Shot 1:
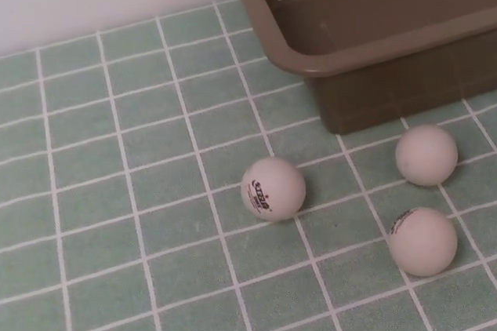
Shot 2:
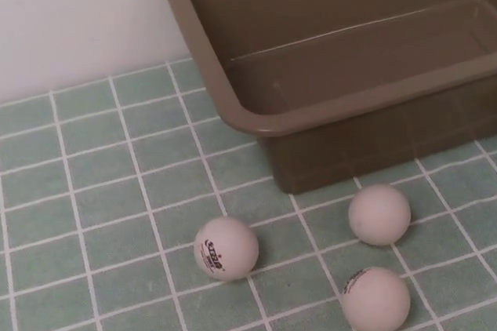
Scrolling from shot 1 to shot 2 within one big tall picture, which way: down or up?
Up
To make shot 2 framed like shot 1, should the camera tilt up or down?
Down
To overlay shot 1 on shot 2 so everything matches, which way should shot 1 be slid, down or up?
Down
